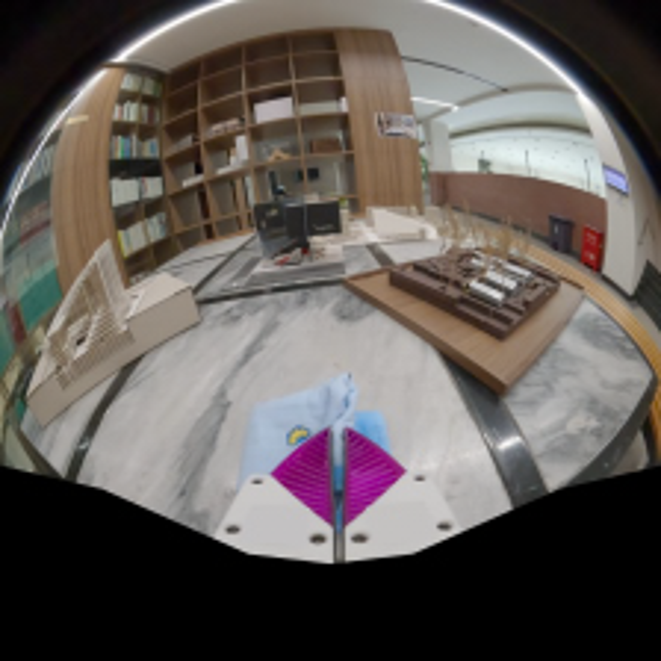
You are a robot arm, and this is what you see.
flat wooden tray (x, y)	503,364
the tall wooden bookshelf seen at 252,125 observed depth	2.00 m
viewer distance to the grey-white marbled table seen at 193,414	0.30 m
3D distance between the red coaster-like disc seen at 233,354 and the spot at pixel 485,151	Not found
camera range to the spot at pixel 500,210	4.29 m
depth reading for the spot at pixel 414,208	1.26 m
